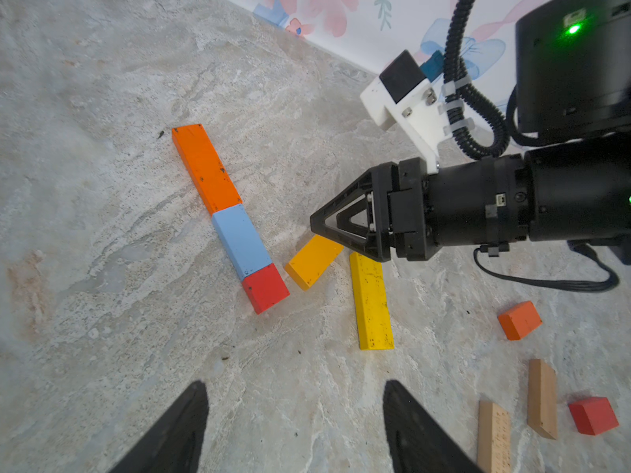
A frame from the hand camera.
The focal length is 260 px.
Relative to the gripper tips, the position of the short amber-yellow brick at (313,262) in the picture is higher.
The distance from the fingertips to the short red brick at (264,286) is 13.1 centimeters.
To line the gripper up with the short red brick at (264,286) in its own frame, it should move 2.7 centimeters to the left and 4.5 centimeters down.
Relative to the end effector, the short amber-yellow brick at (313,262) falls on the right.
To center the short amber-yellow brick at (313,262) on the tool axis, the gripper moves 1.5 centimeters to the right and 4.1 centimeters down.
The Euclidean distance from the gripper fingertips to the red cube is 44.2 centimeters.
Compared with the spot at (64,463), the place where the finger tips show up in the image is higher.
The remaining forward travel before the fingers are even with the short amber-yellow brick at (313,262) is 15.1 centimeters.
